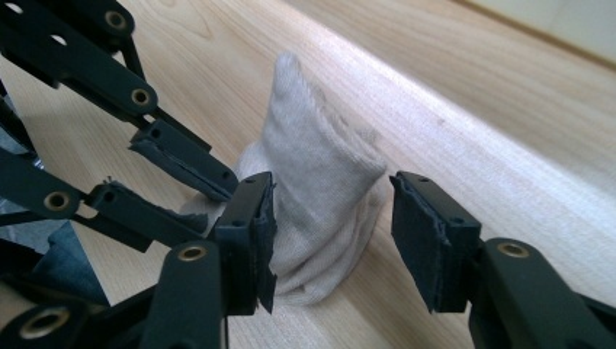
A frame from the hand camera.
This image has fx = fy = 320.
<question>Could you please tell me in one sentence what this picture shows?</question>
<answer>The picture shows black gripper jaws around a bunched, pale grey piece of fabric.</answer>
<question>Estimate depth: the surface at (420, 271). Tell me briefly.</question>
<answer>Close to 3.0 inches.</answer>
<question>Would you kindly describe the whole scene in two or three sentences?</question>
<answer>A crumpled, light grey fabric item stands in a folded heap in the middle of the view. Black mechanical fingers with brass-coloured rings at their joints reach in from the left and the bottom. Some dark blue material is partly visible in the lower left corner.</answer>
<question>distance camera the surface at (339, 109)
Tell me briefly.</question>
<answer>I'd say 5.7 inches.</answer>
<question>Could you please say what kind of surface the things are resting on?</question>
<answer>They are on a light surface with a wood grain.</answer>
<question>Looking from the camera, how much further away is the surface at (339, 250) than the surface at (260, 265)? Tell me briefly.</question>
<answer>The surface at (339, 250) sits 1.1 inches further back.</answer>
